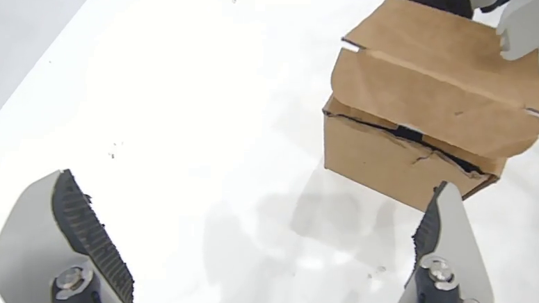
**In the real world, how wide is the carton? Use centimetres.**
Approximately 8.3 cm.

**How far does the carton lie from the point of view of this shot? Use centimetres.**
Approximately 13.7 cm.

